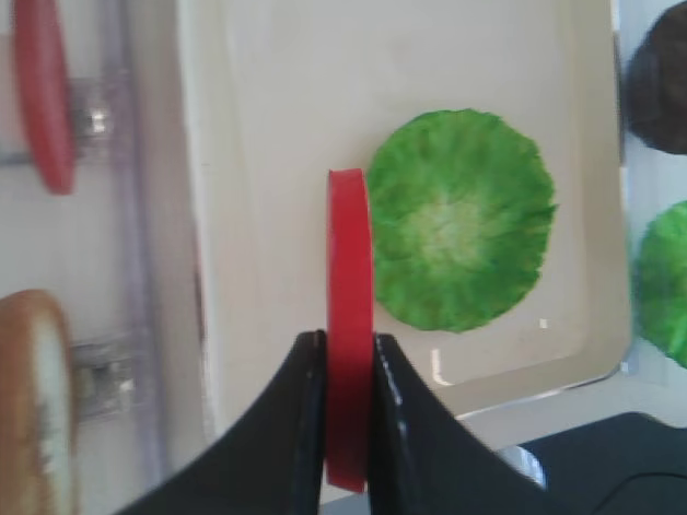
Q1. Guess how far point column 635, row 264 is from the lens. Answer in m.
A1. ~0.346m

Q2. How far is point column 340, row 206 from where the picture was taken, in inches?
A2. ~4.4in

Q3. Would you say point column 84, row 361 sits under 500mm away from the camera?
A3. yep

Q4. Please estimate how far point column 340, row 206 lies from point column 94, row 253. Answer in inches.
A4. ~6.9in

